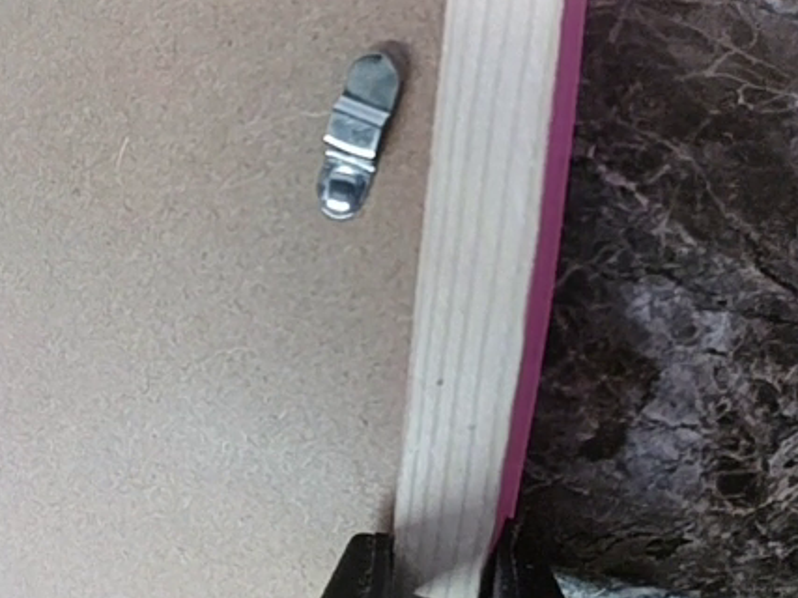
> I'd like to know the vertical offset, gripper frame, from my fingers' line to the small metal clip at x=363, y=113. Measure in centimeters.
up 6.4
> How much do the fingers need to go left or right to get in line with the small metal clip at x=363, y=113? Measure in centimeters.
left 1.2
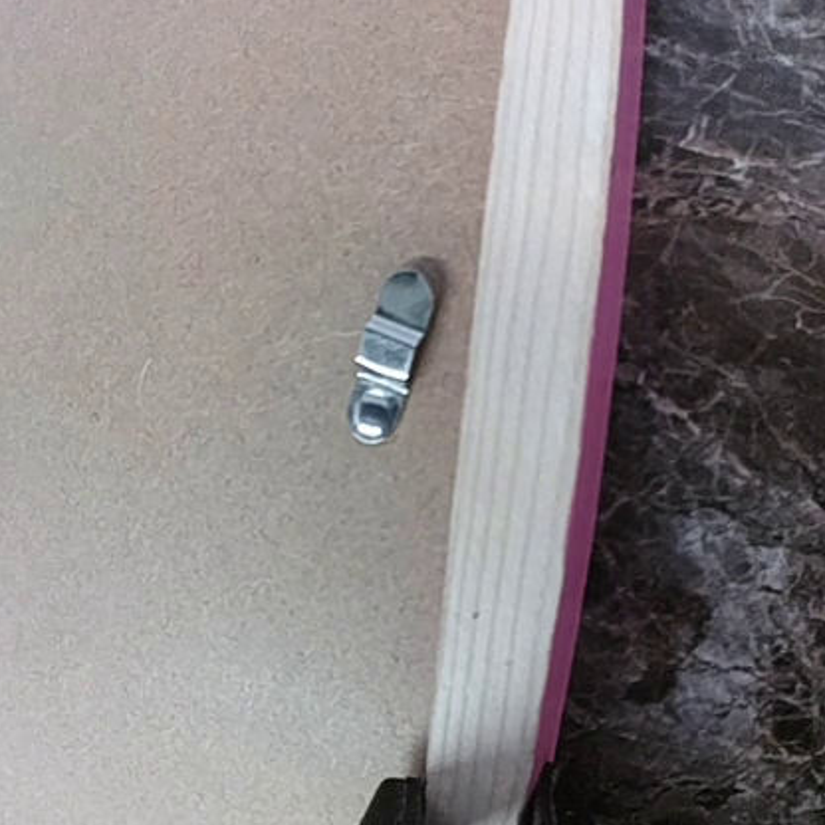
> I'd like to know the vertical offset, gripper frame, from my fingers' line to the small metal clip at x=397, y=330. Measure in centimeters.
up 6.3
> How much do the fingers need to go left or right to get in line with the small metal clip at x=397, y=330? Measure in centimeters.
left 1.1
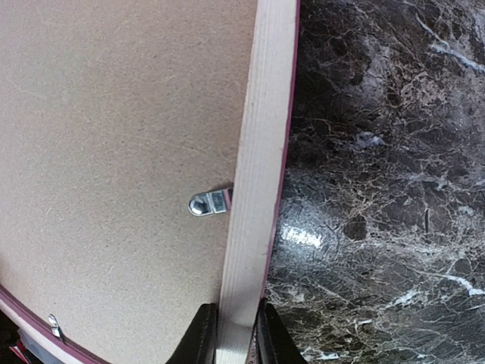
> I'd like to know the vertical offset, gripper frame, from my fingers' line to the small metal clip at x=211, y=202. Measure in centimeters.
up 2.9
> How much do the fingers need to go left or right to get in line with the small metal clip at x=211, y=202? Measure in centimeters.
left 1.1
